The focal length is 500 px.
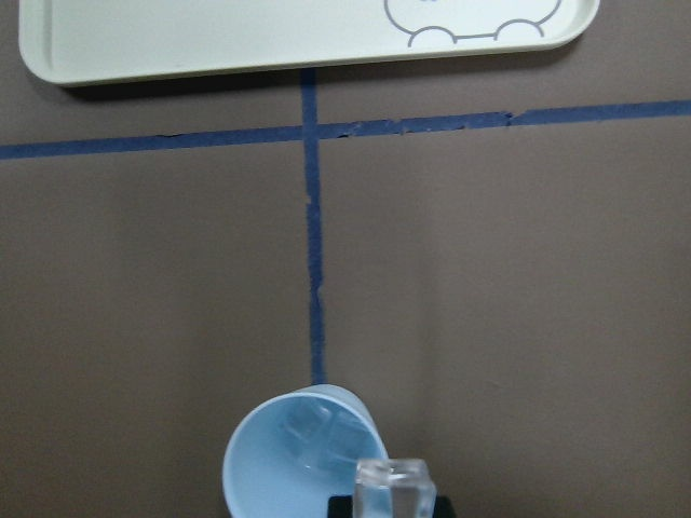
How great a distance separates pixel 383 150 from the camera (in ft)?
1.050

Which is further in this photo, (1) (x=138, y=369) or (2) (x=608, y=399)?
(1) (x=138, y=369)

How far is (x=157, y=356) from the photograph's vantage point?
12.70 inches

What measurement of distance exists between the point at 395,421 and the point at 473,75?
224mm

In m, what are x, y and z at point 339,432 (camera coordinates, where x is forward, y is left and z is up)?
(0.297, 0.004, -0.104)

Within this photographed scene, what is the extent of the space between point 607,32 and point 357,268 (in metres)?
0.216

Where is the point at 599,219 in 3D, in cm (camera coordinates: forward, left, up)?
(30.6, -15.5, 2.3)

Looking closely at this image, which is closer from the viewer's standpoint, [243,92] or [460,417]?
[460,417]

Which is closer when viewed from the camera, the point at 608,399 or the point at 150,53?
the point at 608,399

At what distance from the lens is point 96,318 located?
1.077 ft

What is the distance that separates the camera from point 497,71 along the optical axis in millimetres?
317

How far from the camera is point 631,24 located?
1.026ft

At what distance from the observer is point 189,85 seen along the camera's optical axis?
1.098 ft

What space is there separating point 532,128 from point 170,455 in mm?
308

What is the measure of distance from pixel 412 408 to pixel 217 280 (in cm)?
14.8

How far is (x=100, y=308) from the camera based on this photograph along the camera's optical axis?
32.8cm

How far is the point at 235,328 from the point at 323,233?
0.083 meters

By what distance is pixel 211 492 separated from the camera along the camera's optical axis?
1.026 ft

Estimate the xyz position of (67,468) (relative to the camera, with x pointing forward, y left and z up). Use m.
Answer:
(0.322, 0.181, -0.137)

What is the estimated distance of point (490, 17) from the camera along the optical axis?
0.319 m

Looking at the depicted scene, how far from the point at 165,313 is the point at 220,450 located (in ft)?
0.308
